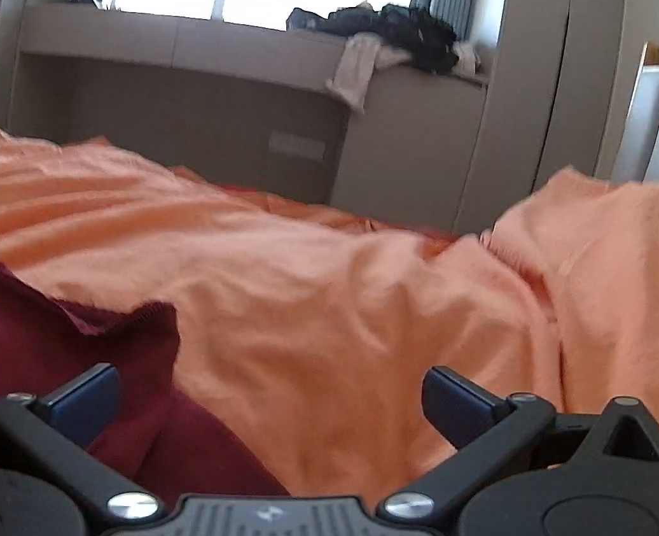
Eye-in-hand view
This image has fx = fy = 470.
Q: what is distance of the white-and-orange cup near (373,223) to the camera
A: not in this picture
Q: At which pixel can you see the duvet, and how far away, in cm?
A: (362,323), 26.1 centimetres
